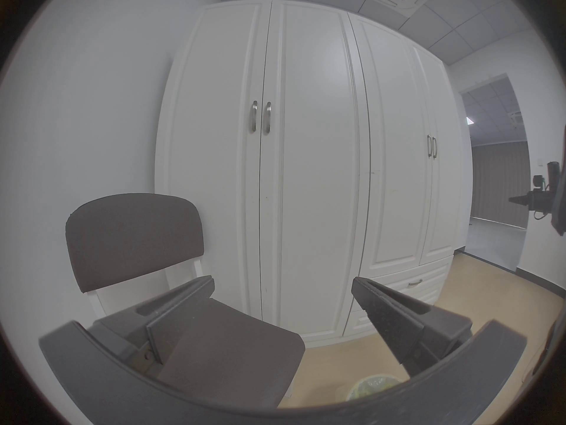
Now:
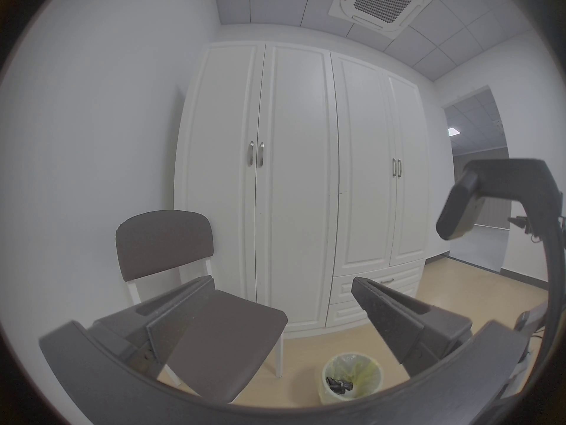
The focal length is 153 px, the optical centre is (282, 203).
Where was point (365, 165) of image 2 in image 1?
[399, 140]
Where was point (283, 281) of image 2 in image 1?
[296, 287]
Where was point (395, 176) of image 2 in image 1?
[430, 156]
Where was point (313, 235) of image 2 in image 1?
[337, 228]
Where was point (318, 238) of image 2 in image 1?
[343, 232]
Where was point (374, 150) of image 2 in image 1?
[408, 124]
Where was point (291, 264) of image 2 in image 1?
[308, 266]
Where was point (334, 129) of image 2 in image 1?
[361, 93]
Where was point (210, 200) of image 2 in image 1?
[200, 182]
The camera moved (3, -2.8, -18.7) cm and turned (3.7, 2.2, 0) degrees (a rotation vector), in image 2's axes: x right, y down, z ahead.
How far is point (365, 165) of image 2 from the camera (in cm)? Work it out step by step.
In image 1: (399, 140)
Lens distortion: too large to triangulate
Depth ≈ 73.6 cm
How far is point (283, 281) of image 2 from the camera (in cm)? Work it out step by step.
In image 1: (296, 287)
Lens distortion: too large to triangulate
Depth ≈ 71.3 cm
